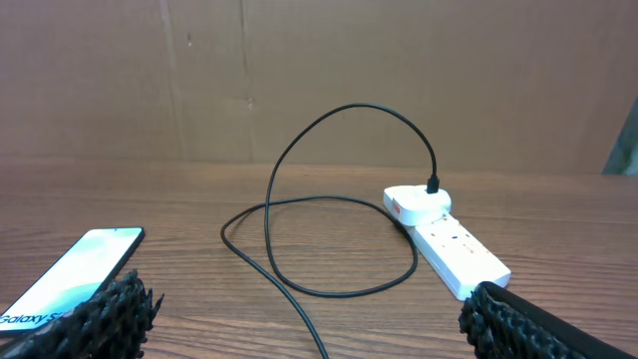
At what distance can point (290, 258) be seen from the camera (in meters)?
0.385

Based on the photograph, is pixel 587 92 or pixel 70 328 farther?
pixel 587 92

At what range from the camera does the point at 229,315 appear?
1.018ft

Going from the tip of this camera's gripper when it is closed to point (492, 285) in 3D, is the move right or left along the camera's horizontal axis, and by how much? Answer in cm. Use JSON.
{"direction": "right", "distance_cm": 4.9}

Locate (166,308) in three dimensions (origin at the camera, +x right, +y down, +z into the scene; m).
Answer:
(-0.148, 0.129, 0.318)

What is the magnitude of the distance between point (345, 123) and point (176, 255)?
0.365m

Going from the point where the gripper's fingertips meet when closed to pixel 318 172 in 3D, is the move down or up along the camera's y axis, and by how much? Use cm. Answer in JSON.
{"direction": "up", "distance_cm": 4.6}

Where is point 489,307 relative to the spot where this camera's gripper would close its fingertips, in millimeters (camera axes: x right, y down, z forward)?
(47, 0, -8)

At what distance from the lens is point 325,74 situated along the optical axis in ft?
1.866

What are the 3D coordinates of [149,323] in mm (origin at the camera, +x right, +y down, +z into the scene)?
(-49, 42, 94)

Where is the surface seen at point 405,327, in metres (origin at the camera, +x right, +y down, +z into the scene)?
(0.082, 0.138, 0.297)

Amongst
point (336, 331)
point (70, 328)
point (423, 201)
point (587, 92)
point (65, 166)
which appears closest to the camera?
point (70, 328)

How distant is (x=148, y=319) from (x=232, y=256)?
305 millimetres

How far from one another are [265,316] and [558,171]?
0.597 metres

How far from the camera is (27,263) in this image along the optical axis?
379mm

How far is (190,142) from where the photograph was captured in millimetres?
644

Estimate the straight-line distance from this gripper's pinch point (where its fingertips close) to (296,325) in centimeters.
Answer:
23.0

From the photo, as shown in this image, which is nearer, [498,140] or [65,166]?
[498,140]

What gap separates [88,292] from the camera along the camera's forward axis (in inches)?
12.82

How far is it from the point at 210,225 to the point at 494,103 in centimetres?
51.1

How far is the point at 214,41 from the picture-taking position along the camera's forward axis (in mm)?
562

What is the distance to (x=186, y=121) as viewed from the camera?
62.7 centimetres

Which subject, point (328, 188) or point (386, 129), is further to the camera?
point (386, 129)

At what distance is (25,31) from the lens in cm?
58.4

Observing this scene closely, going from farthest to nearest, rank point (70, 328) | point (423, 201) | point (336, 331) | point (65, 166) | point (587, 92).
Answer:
point (65, 166)
point (587, 92)
point (423, 201)
point (336, 331)
point (70, 328)

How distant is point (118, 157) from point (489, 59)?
0.733 meters

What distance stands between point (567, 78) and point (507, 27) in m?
0.137
